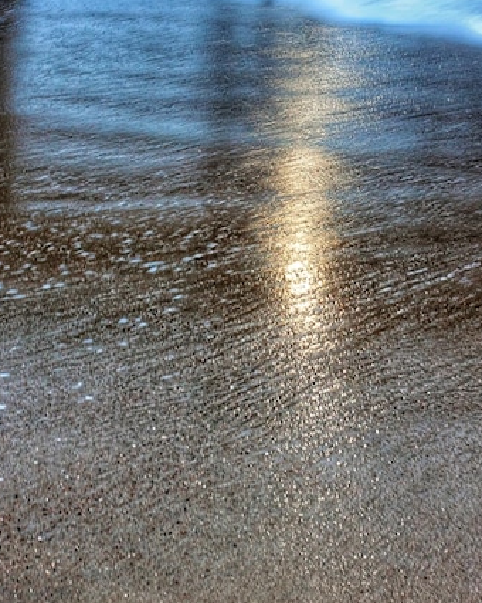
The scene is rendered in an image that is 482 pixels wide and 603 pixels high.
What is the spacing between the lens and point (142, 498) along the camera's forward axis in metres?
1.61

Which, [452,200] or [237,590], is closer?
[237,590]

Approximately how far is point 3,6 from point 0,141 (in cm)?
179

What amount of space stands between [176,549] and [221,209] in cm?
122

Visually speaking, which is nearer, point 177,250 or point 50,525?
point 50,525

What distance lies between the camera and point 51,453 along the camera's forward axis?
1696 mm

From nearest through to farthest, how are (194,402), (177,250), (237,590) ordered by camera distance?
1. (237,590)
2. (194,402)
3. (177,250)

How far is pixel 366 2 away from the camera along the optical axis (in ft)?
15.7

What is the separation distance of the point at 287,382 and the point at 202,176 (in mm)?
1013

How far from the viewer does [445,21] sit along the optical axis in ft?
14.6

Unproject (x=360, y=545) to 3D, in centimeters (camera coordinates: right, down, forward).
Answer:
(18, 36, 152)

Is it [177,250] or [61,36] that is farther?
[61,36]

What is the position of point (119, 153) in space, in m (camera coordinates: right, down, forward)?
(-0.35, -0.42, 2.92)

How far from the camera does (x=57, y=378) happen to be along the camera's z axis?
190cm

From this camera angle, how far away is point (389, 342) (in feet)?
6.61

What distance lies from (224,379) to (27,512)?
1.57 ft

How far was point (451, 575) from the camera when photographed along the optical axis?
1472 millimetres

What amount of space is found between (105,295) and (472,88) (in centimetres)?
184

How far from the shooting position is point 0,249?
237 centimetres

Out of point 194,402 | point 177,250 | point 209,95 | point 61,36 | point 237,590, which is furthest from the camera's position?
point 61,36

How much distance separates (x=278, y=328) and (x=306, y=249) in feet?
1.24

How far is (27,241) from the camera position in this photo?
2.41 m

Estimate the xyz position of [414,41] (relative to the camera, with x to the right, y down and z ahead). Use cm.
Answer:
(70, -105, 410)
